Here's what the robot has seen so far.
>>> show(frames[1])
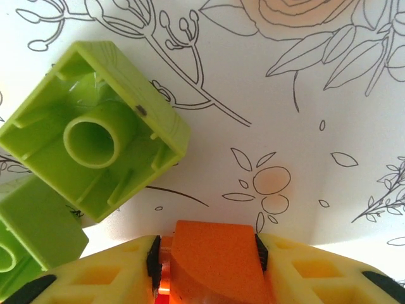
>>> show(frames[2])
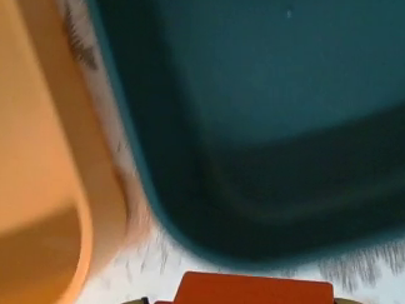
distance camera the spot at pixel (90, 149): Approximately 0.260 m.
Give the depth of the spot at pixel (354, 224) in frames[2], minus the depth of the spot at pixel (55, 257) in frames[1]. 0.151 m.
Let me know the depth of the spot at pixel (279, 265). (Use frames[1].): Approximately 0.067 m.
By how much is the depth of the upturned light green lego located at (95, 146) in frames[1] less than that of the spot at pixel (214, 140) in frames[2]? 0.209 m.
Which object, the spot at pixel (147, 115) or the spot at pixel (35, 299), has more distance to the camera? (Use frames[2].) The spot at pixel (35, 299).
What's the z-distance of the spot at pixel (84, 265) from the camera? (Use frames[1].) Approximately 0.067 m.
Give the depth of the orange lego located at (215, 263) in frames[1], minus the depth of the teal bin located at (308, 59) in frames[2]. -0.179 m.
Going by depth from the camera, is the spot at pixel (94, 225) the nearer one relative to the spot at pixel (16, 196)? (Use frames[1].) No.
